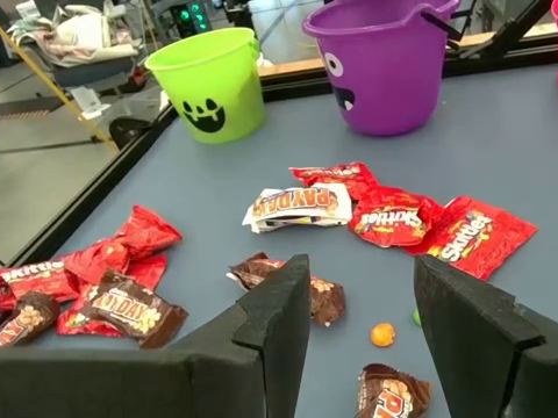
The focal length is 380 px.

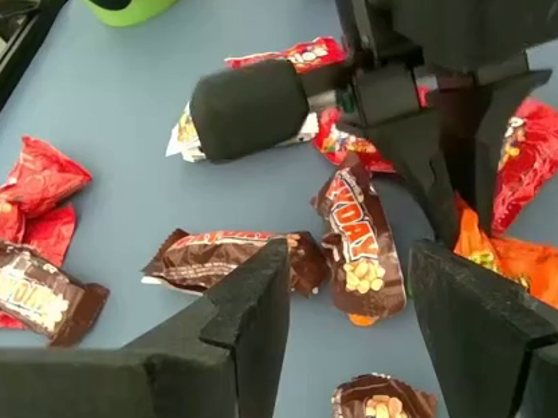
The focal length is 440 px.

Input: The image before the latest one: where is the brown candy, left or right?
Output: right
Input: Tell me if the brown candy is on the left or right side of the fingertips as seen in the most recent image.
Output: right
